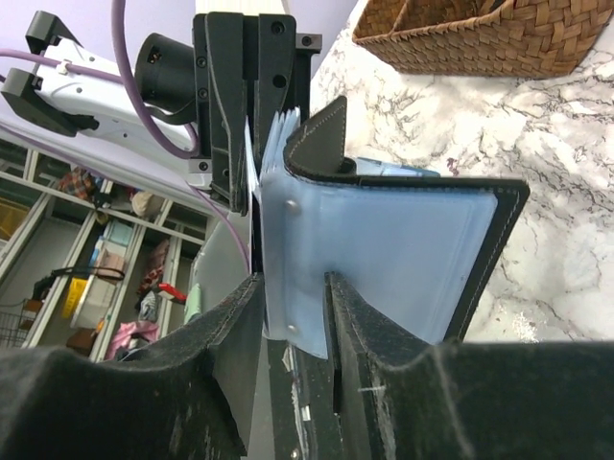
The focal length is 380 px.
Looking through the camera, the basket @ column 535, row 38 is about 25 centimeters away.
Lining my fingers up with the basket @ column 535, row 38 takes a sideways move of 16 centimeters right.
